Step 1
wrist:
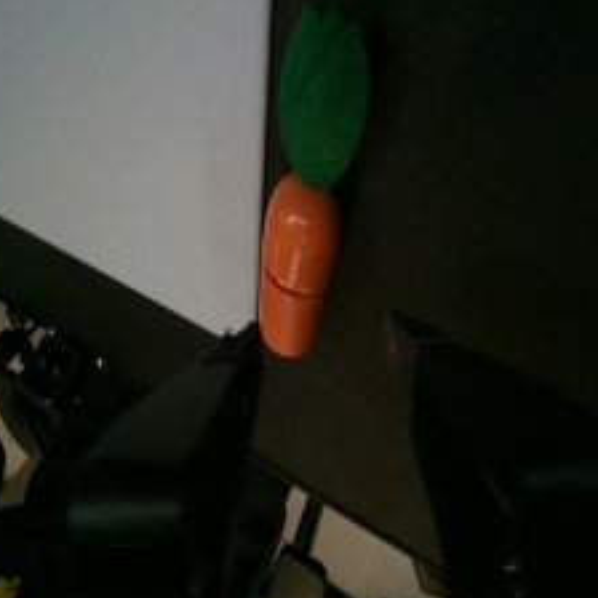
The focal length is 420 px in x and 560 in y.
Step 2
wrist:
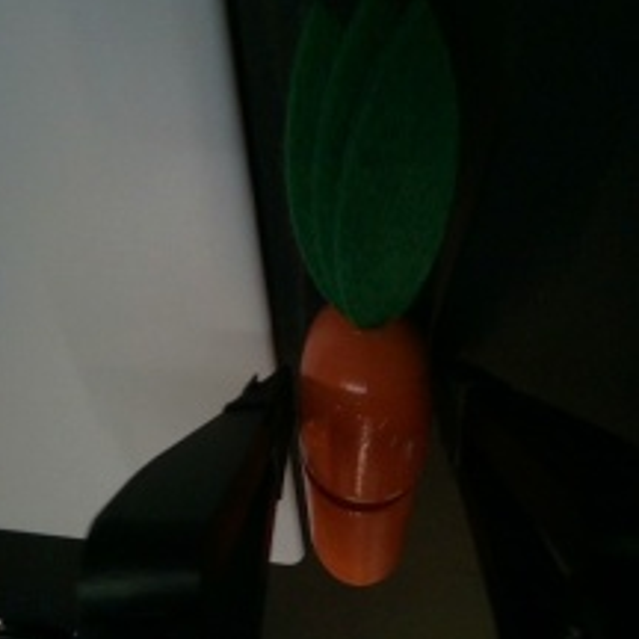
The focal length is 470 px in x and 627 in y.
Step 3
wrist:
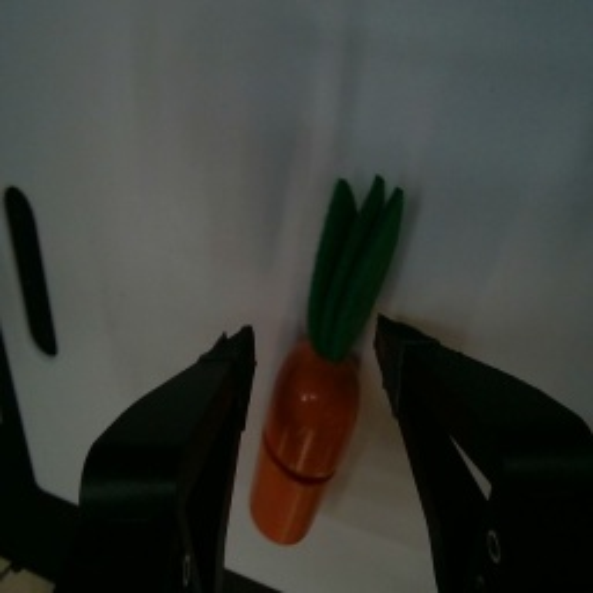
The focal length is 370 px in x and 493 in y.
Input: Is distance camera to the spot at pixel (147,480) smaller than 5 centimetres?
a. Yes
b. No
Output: b. No
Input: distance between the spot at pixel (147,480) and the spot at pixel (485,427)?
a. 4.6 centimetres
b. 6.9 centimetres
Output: b. 6.9 centimetres
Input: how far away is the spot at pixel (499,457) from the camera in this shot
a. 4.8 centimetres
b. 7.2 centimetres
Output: b. 7.2 centimetres
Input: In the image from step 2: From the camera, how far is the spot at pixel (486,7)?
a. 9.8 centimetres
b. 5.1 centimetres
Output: a. 9.8 centimetres
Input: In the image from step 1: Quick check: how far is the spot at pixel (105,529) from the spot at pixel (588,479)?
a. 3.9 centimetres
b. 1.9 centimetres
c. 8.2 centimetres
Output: c. 8.2 centimetres
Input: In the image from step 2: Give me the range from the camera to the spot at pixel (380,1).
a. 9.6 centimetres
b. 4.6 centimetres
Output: a. 9.6 centimetres
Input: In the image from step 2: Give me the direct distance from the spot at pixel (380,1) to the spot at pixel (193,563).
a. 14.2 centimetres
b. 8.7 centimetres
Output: b. 8.7 centimetres
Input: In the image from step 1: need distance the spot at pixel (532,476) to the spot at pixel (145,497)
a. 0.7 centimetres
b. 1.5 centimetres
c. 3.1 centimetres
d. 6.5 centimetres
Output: d. 6.5 centimetres
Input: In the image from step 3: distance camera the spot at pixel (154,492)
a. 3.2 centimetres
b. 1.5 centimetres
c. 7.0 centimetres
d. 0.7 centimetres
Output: c. 7.0 centimetres
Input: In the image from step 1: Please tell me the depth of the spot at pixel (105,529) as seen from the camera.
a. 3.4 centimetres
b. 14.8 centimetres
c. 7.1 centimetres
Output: c. 7.1 centimetres
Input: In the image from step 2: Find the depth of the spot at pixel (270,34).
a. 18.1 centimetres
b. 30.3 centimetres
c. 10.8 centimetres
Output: c. 10.8 centimetres
